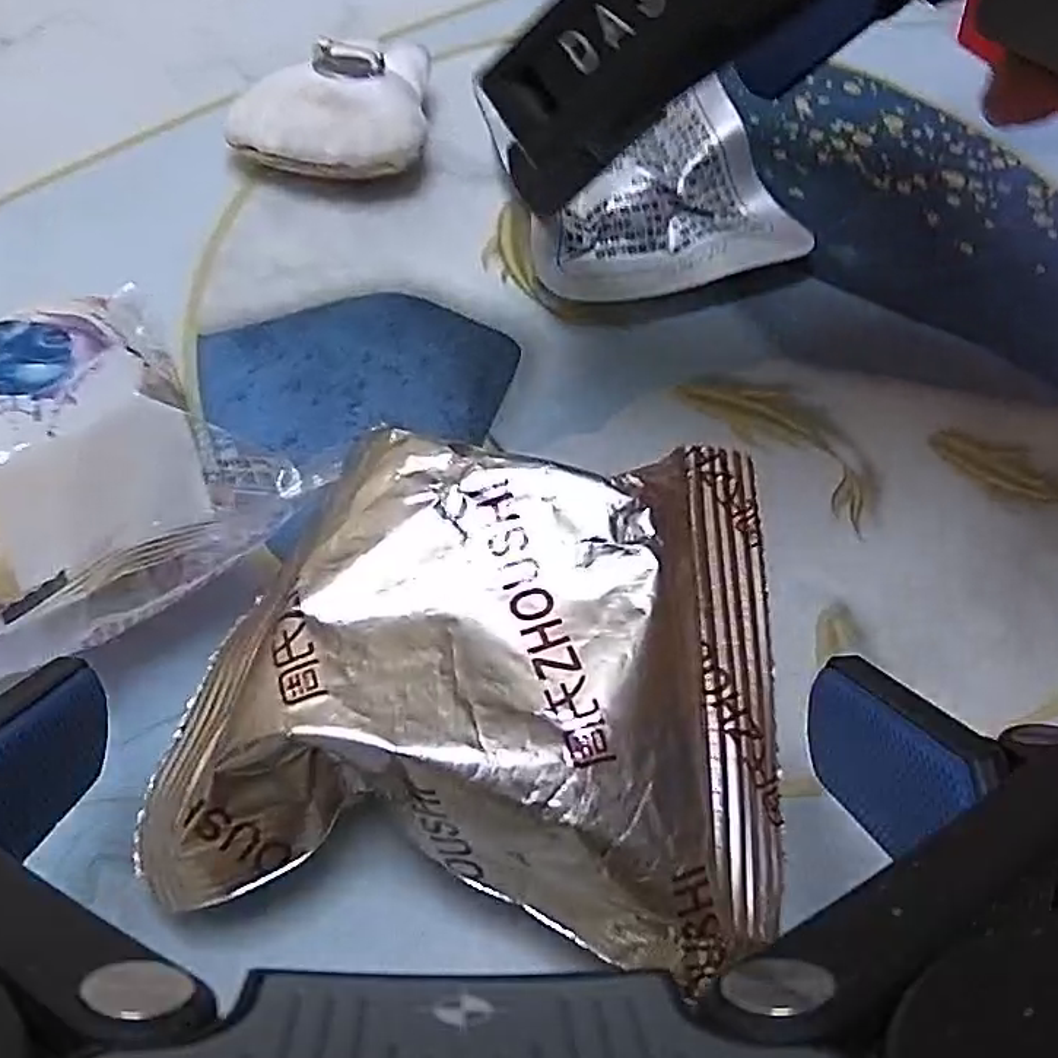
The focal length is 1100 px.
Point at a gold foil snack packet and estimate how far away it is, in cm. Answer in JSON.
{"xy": [514, 676], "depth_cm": 14.7}
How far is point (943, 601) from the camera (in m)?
0.198
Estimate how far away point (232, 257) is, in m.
0.265
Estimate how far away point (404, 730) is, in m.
0.141
